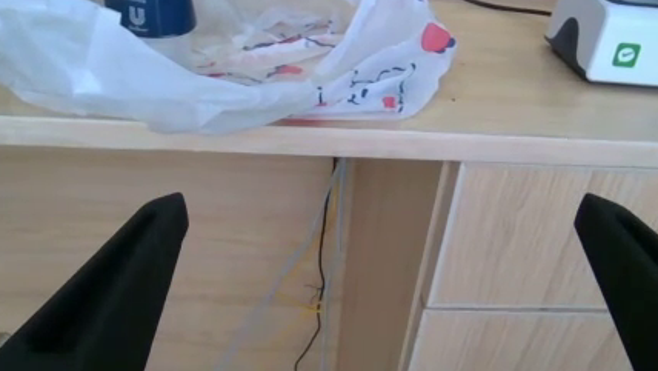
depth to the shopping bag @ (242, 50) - 15.8 inches
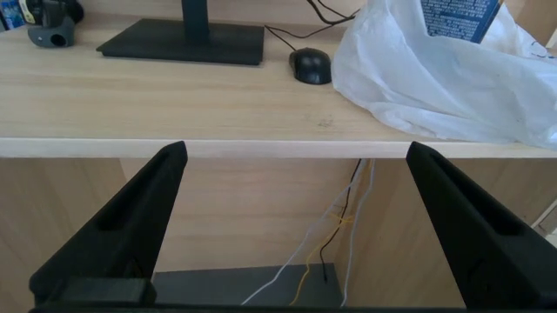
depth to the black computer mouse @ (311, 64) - 14.6 inches
